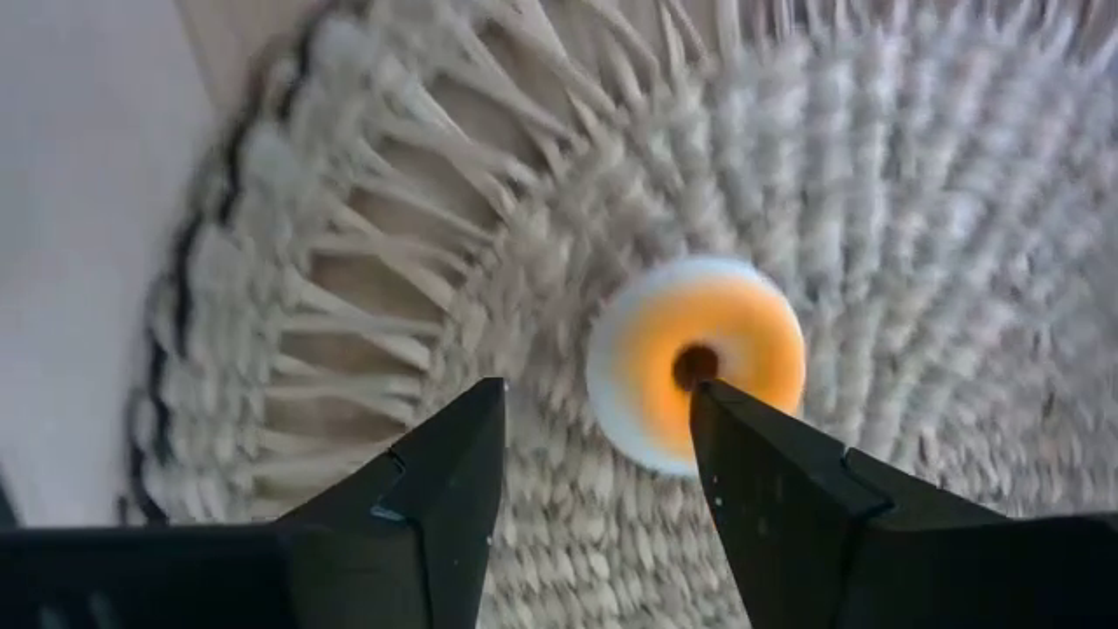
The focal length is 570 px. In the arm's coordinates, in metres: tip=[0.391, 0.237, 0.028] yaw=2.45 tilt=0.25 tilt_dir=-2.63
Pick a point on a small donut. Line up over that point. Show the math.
Small donut: at (701, 324)
Where the gripper would land: (603, 394)
Gap right in the image ~ 0.021 m
Gap up in the image ~ 0.014 m
Image right, in the arm's axes = (cos(yaw), sin(yaw)) = (cos(2.45), sin(2.45)) = (-0.770, 0.638)
Image up, in the arm's axes = (-sin(yaw), cos(yaw)) = (-0.638, -0.770)
Move = gap right * image right + gap up * image up = 0.021 * (-0.770, 0.638) + 0.014 * (-0.638, -0.770) = (-0.025, 0.003) m
Goal = tip + move = (0.391, 0.237) + (-0.025, 0.003) = (0.366, 0.240) m
Length of the move = sqrt((-0.025)**2 + 0.003**2) = 0.025 m
Already lined up (within 0.02 m)? 0.025 >= 0.02, so no
